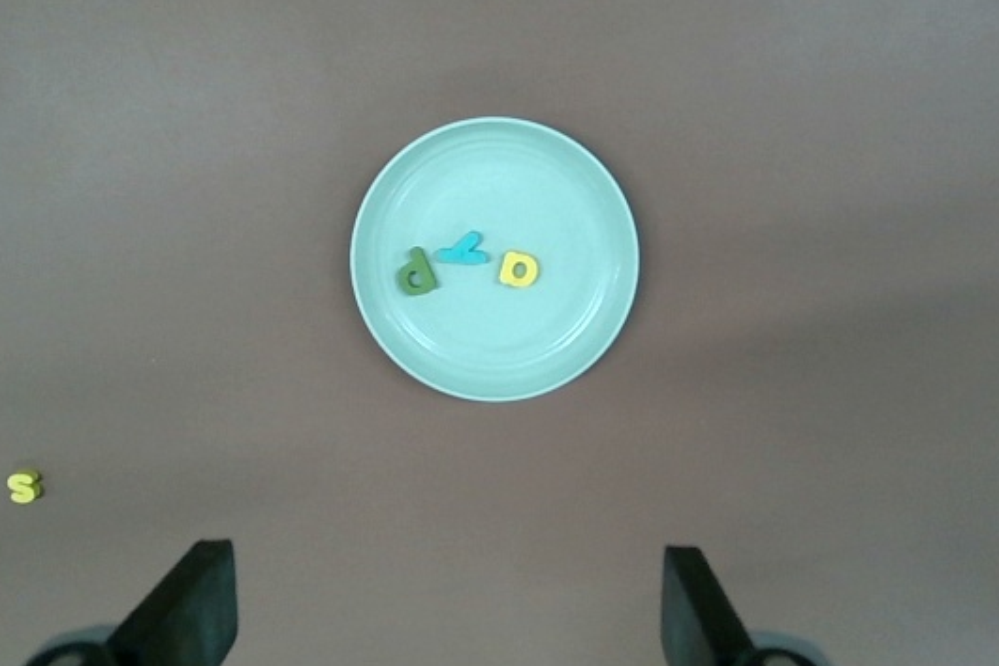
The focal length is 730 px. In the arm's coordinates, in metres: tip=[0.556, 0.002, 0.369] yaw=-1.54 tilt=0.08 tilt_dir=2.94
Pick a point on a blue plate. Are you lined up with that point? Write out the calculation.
Blue plate: at (495, 256)
Where the gripper would land: (492, 281)
Error right in the image ≈ 0.004 m
Error up in the image ≈ 0.018 m
Image right, in the arm's axes = (cos(yaw), sin(yaw)) = (cos(-1.54), sin(-1.54)) = (0.031, -1.000)
Image up, in the arm's axes = (-sin(yaw), cos(yaw)) = (1.000, 0.031)
Move = error right × image right + error up × image up = 0.004 × (0.031, -1.000) + 0.018 × (1.000, 0.031) = (0.018, -0.003) m
Target = tip + move = (0.556, 0.002) + (0.018, -0.003) = (0.574, -0.001) m
Length of the move = √(0.018² + (-0.003)²) = 0.018 m
Lined up (within 0.02 m)? 0.018 < 0.02, so yes
